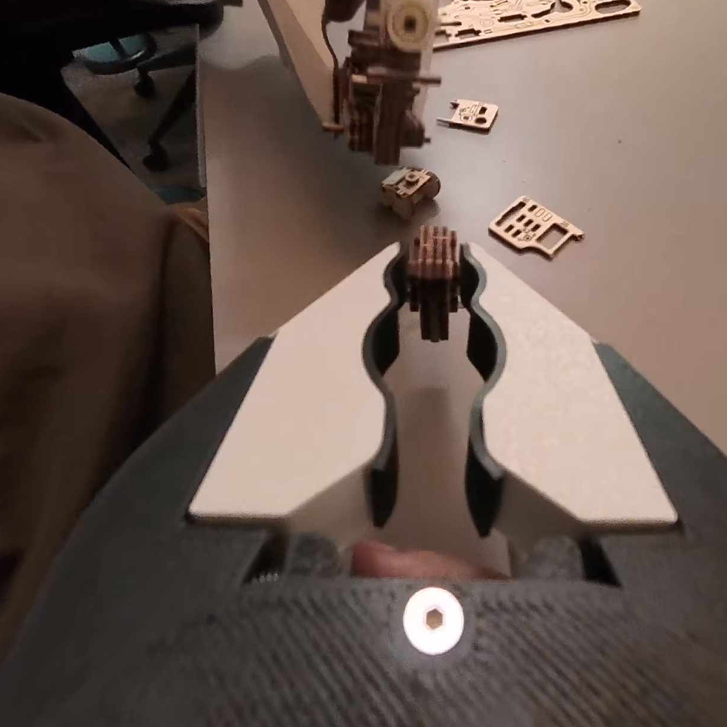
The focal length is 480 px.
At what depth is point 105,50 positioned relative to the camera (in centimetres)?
165.7

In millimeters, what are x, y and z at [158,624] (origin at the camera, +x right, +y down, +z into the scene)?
(-21, 28, 62)

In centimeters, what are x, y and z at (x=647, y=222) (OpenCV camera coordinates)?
(13.8, -6.9, 20.8)

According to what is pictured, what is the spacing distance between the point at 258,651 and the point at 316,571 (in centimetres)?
1.0

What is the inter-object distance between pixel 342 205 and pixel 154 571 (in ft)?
0.685

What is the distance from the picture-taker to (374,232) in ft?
0.768

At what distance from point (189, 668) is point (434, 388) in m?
0.148

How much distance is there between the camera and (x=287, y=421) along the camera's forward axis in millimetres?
82

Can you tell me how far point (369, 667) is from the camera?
52 mm

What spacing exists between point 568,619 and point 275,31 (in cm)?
20.8

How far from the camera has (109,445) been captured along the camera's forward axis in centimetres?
21.0

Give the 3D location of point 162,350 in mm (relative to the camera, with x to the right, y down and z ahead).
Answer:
(-89, -9, 238)

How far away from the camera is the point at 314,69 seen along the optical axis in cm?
17.5

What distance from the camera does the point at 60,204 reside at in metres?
0.255

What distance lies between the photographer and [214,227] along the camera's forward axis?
0.832 feet

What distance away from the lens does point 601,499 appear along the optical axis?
0.214 feet
